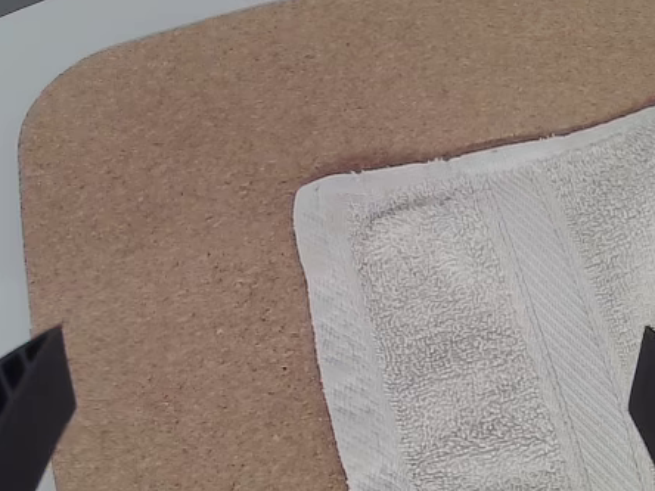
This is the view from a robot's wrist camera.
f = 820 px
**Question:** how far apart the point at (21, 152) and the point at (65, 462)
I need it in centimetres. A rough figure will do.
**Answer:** 12 cm

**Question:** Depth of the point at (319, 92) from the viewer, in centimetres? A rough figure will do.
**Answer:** 29 cm

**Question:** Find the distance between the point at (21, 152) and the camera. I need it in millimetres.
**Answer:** 290 mm

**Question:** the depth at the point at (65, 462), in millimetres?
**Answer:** 241 mm

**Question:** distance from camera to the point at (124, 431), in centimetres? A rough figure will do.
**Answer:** 24 cm

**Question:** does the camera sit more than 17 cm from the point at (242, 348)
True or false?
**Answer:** true

